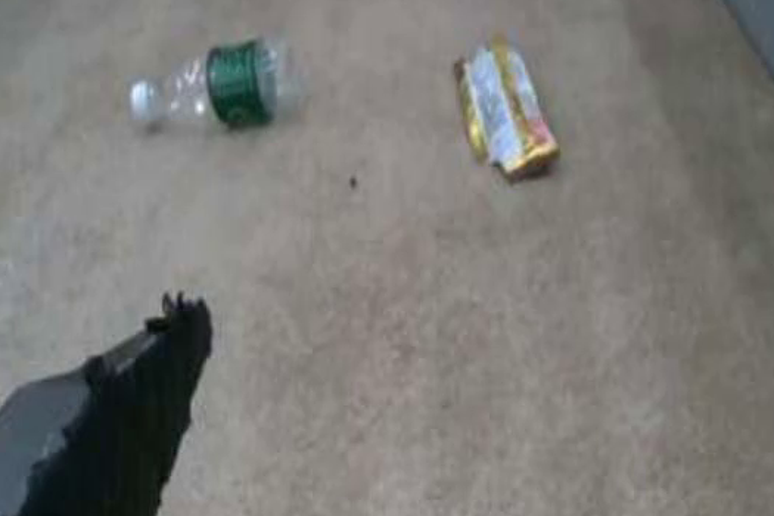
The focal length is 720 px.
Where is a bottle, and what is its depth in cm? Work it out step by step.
Pixel: (241, 84)
Opposite edges: (130, 107), (296, 74)
Span in pixels = sqrt((296 - 130)^2 + (107 - 74)^2) = 169 px
True span: about 18.0 cm
Distance = focal length * true span / span in pixels = 720 * 18.0 / 169 = 76.7 cm
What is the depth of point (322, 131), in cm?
75.4
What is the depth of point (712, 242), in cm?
58.5
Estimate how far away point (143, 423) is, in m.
0.093
